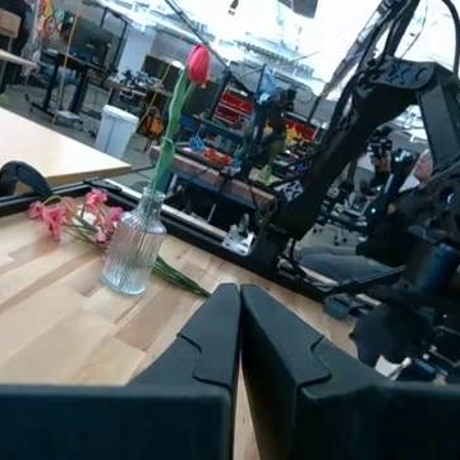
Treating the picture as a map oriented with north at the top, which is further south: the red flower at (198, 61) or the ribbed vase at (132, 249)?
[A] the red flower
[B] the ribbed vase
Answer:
[B]
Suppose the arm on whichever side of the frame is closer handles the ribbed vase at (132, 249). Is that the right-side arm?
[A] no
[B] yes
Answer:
[A]
